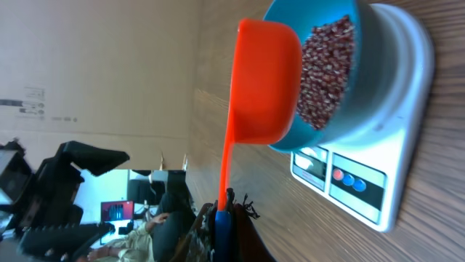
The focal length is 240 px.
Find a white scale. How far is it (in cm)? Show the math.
Pixel: (354, 168)
Endpoints: (335, 203), (427, 32)
Span in pixels = √((427 − 335)² + (203 − 32)²) = 194 px
Actual span ≈ 19.3 cm
Distance = focal length × actual span / span in pixels = 240 × 19.3 / 194 = 23.9 cm
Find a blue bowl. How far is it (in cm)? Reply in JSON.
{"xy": [304, 14], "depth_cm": 26.1}
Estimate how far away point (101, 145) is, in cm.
95.0
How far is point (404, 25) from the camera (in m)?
0.202
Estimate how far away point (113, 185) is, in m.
3.034
